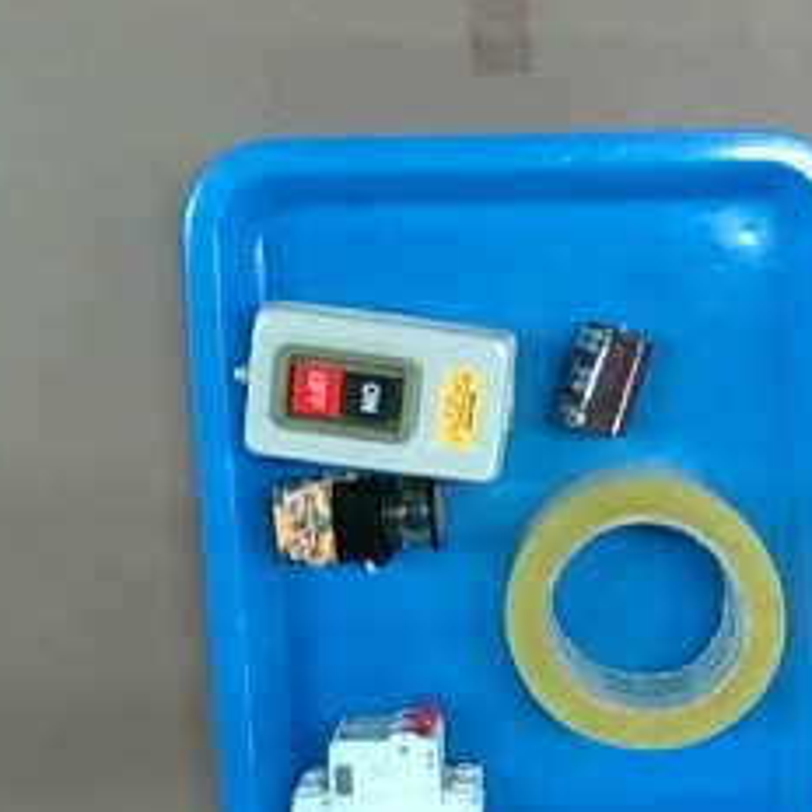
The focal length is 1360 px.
**Question:** Which would be more likely to stick out past the edges of a small coaster if placed on it, the blue tray seen at (715, 243) or the tape?
A. the tape
B. the blue tray
**Answer:** B. the blue tray

**Question:** In a largest-first ranking, would it be wrong to place the blue tray seen at (715, 243) ahead of the tape?
A. yes
B. no
**Answer:** B. no

**Question:** Would rotating the camera to the left push the blue tray seen at (715, 243) further from the centre of view?
A. yes
B. no
**Answer:** A. yes

